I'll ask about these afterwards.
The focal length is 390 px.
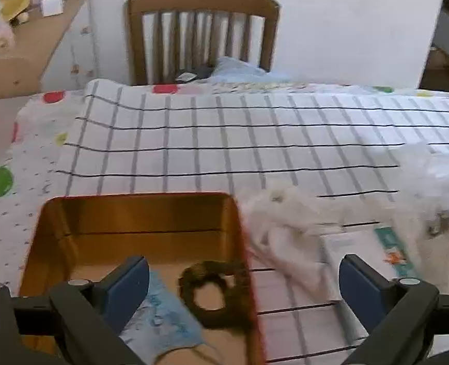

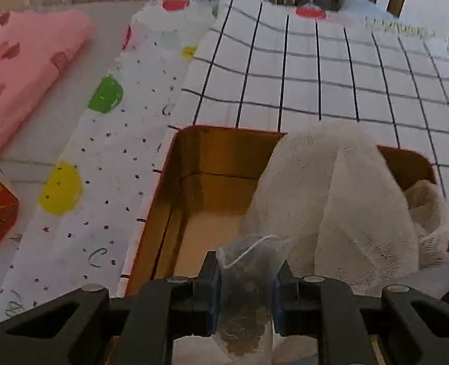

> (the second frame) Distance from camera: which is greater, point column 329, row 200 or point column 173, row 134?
point column 173, row 134
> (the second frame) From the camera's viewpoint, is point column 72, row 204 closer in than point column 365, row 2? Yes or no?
yes
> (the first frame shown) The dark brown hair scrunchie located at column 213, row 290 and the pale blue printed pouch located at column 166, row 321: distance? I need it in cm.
5.6
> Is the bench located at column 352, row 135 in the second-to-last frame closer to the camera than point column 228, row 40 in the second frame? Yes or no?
no
